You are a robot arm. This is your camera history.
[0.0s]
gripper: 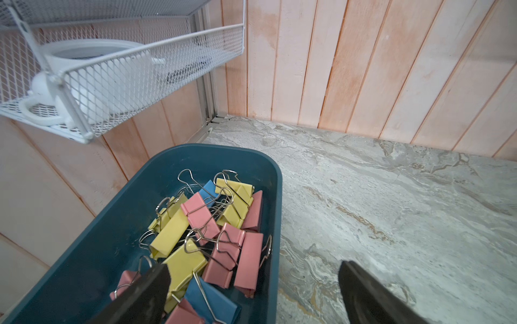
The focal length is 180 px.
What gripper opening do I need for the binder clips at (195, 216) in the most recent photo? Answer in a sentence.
That'd be about 27 mm.

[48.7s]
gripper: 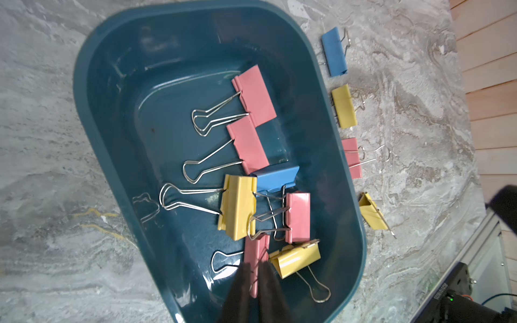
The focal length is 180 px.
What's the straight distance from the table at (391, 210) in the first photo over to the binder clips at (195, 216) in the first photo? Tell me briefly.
Around 260 mm, point to point.

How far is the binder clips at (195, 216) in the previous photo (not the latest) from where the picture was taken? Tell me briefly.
Looks like 209 mm.

